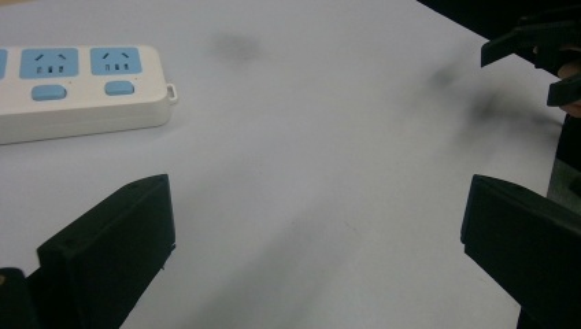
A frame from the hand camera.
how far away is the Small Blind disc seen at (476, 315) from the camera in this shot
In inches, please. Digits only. Small Blind disc not visible
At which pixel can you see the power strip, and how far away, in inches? (76, 88), 8.1in
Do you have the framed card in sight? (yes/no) no
